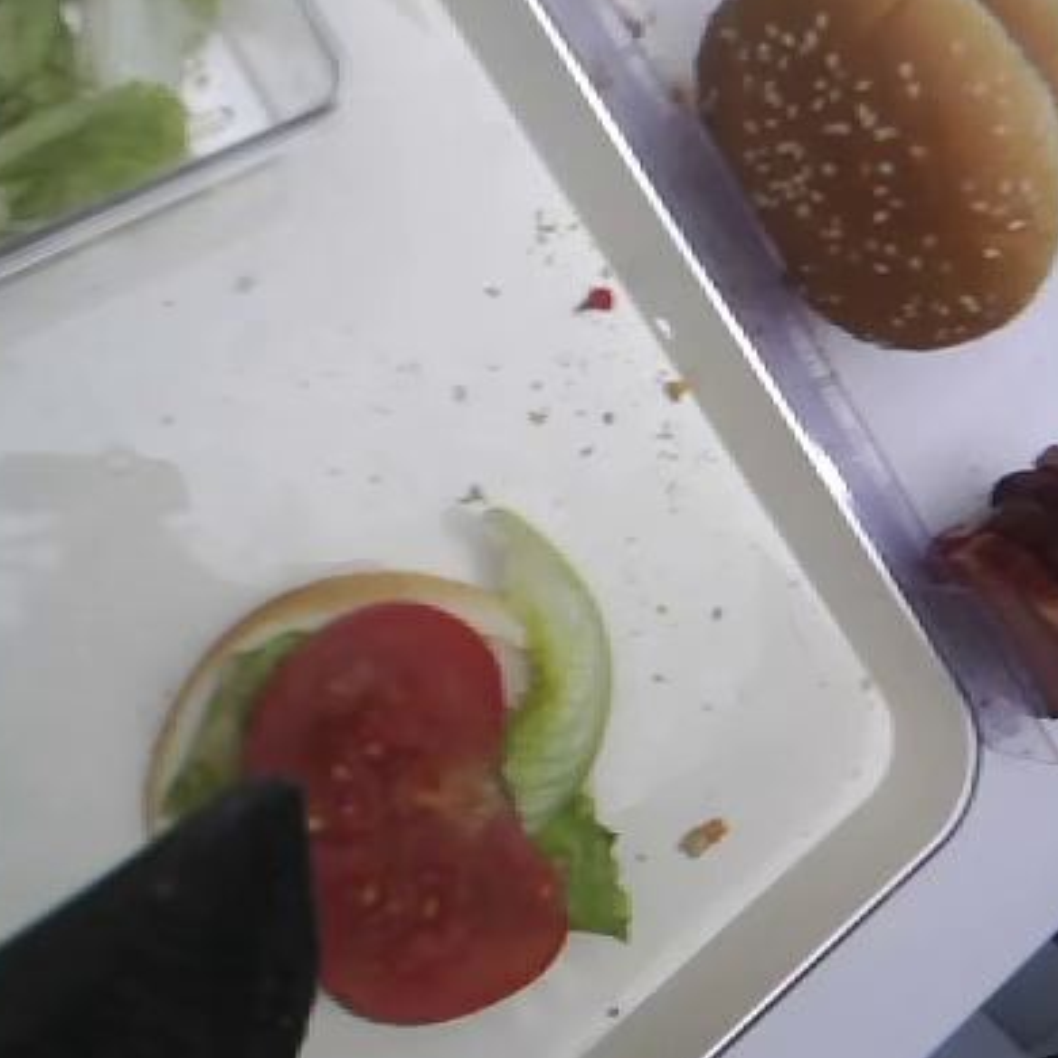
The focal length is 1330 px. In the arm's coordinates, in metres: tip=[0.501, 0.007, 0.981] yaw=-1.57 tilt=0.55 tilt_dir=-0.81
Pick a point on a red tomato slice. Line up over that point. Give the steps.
Red tomato slice: pixel (383, 717)
Where the gripper would land: (376, 695)
Error right in the image ≈ 0.002 m
Error up in the image ≈ -0.004 m
Image right, in the arm's axes = (cos(yaw), sin(yaw)) = (cos(-1.57), sin(-1.57)) = (0.001, -1.000)
Image up, in the arm's axes = (-sin(yaw), cos(yaw)) = (1.000, 0.001)
Move = error right × image right + error up × image up = 0.002 × (0.001, -1.000) + (-0.004) × (1.000, 0.001) = (-0.004, -0.002) m
New position = tip + move = (0.501, 0.007) + (-0.004, -0.002) = (0.497, 0.005) m
Length of the move = √((-0.004)² + (-0.002)²) = 0.004 m
Lined up to begin with (within 0.02 m)? 0.004 < 0.02, so yes
